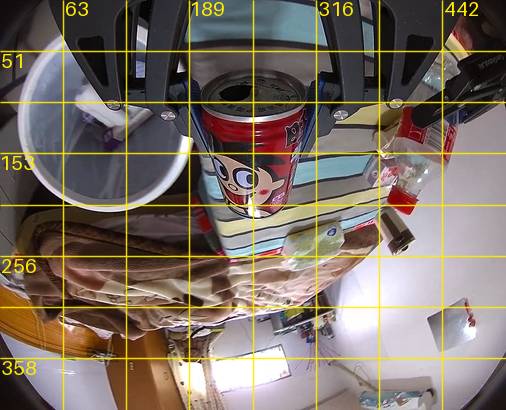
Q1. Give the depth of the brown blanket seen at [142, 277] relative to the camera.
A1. 502 mm

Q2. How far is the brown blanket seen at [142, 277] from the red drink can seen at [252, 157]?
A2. 612 mm

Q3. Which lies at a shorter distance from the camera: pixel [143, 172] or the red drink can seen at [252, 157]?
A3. the red drink can seen at [252, 157]

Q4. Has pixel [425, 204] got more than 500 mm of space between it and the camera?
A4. yep

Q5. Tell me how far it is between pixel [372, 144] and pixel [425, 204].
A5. 1205 mm

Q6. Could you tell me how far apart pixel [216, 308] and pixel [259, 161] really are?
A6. 838 mm

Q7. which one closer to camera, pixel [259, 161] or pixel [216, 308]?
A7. pixel [259, 161]

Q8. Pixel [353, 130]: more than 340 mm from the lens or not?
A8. nope

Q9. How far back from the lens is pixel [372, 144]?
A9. 274 mm

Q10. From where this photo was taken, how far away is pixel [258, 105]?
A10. 70 mm

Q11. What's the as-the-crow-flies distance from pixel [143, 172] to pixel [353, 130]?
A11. 301 mm

